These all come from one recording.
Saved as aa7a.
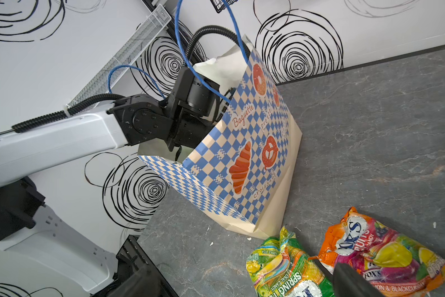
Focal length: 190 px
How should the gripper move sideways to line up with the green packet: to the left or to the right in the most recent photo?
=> Right
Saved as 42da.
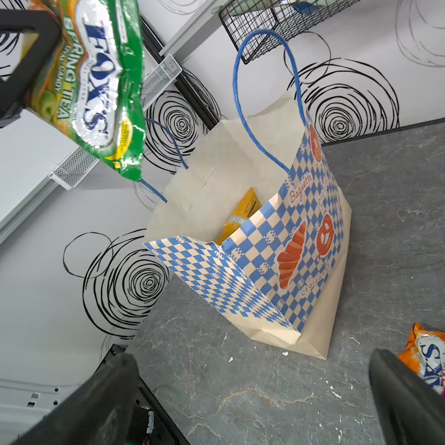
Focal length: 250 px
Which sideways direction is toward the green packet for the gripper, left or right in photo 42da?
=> Left
